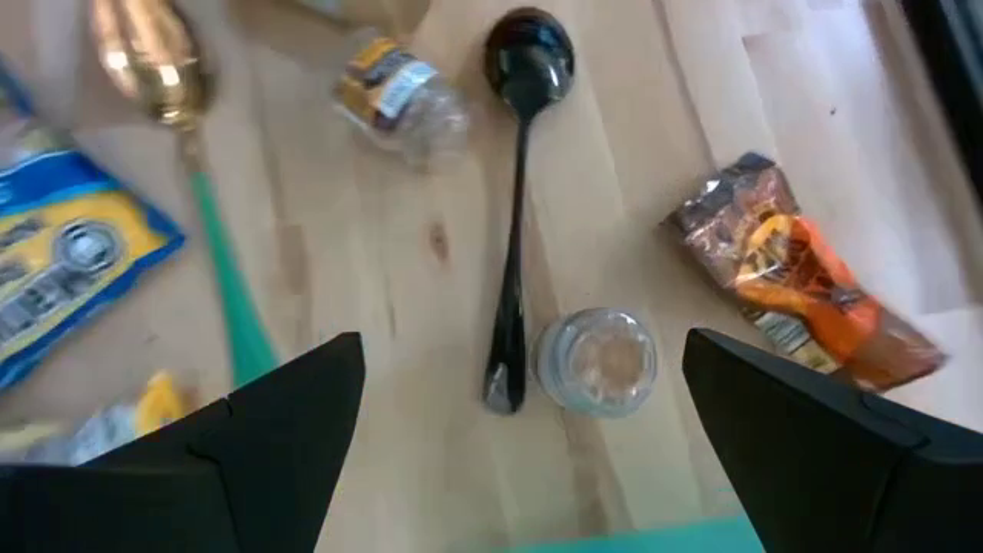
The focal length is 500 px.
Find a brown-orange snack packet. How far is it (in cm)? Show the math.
Location: (765, 255)
Opposite edges: (709, 181), (890, 387)
Apparent span = √((890 - 709)² + (387 - 181)²) = 274 px
True span ≈ 11.4 cm
Depth = focal length × true span / apparent span = 500 × 11.4 / 274 = 20.8 cm
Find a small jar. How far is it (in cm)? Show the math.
Location: (592, 360)
Opposite edges: (592, 309), (592, 415)
Apparent span = 415 - 309 = 106 px
True span ≈ 3.8 cm
Depth = focal length × true span / apparent span = 500 × 3.8 / 106 = 17.9 cm
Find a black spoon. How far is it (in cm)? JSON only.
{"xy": [527, 46], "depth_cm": 24.1}
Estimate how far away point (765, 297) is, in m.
0.218
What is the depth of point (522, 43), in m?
0.241
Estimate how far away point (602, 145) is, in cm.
25.0
